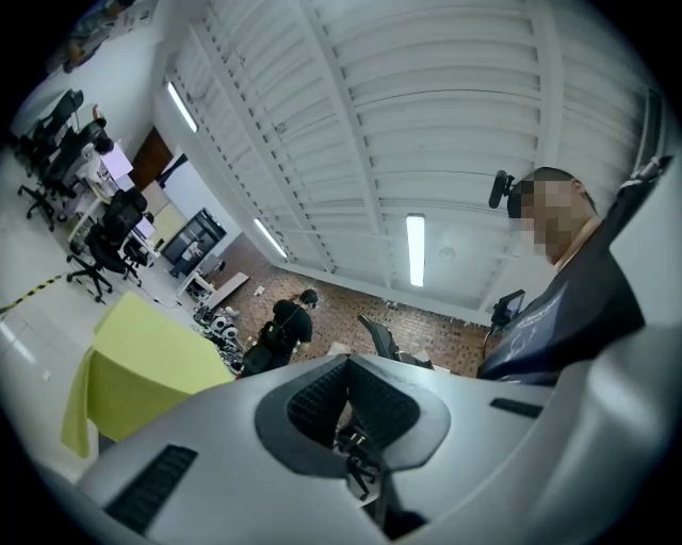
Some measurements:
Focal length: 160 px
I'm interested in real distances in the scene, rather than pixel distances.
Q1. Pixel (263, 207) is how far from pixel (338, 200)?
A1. Straight-line distance, pixel (338, 200) to pixel (263, 207): 2.14 m.

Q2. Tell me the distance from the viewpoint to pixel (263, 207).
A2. Looking through the camera, pixel (263, 207) is about 3.35 m away.

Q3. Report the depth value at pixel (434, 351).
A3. In this image, the depth of pixel (434, 351) is roughly 2.13 m.

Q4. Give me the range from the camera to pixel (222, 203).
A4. Pixel (222, 203) has a depth from the camera of 3.35 m.

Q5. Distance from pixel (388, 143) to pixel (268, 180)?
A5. The real-world distance between pixel (268, 180) and pixel (388, 143) is approximately 2.26 m.

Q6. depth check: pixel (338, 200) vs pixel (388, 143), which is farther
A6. Of pixel (338, 200) and pixel (388, 143), the one with the larger depth is pixel (338, 200).

